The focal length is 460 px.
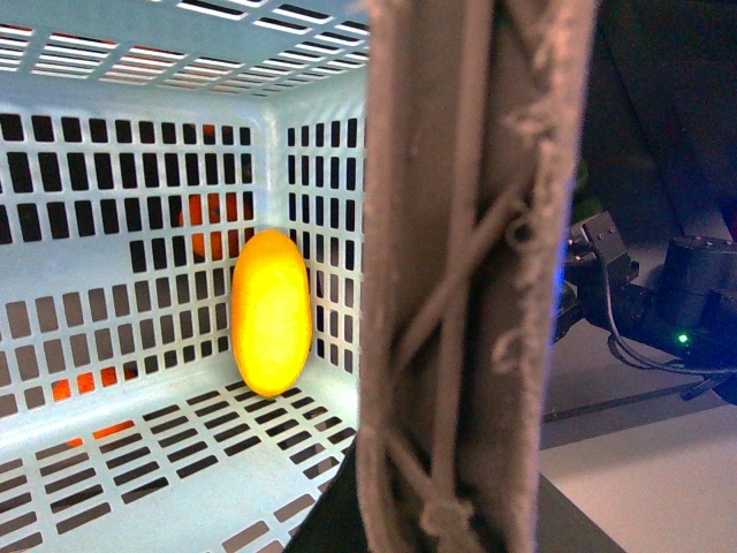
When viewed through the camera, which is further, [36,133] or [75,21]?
[36,133]

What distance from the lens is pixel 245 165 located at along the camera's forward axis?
31.4cm

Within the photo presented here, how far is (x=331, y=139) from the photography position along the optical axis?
279mm

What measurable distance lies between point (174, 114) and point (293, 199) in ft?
0.297

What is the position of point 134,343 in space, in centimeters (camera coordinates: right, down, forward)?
(-15.6, 4.1, 30.6)

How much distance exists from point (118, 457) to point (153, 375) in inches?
2.42

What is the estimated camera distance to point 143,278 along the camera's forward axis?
0.291m

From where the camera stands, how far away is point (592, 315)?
0.421 m

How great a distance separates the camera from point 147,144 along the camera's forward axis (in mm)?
271

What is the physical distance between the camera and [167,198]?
283 millimetres

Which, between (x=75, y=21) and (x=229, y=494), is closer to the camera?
(x=75, y=21)

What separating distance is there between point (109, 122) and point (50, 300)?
0.353 ft

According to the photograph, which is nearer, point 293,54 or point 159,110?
point 293,54

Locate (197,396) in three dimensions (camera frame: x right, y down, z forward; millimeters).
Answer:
(-122, 81, 327)

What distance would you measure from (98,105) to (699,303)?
16.95 inches

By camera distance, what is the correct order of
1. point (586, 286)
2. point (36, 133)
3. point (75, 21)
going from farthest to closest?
point (586, 286)
point (36, 133)
point (75, 21)

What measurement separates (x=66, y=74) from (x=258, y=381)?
20.6 cm

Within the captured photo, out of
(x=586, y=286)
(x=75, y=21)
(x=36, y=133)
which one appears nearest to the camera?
(x=75, y=21)

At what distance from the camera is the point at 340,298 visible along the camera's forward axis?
0.967 feet

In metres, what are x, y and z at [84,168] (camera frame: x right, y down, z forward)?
(-0.158, -0.064, 0.254)

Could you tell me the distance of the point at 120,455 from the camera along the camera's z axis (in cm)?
27.1

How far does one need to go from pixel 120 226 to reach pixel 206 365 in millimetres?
119

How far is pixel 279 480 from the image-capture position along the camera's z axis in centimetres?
25.9
